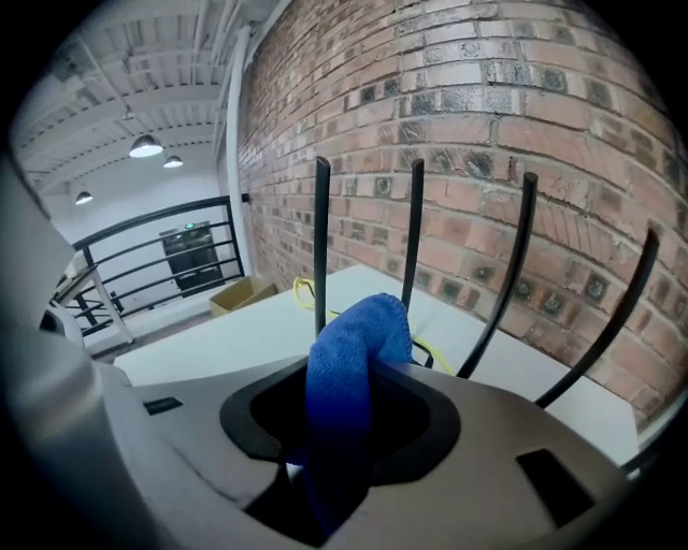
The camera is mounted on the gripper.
pixel [367, 187] camera depth ... 386 mm
camera-to-pixel [206, 288] distance ... 1401 mm
additional distance pixel [310, 324] beyond pixel [323, 255] ... 127 mm
further back: pixel [246, 162] or the blue cloth near [355, 355] ... Pixel [246, 162]
distance camera to pixel [441, 338] ... 233 mm
pixel [370, 167] camera distance ... 360 mm
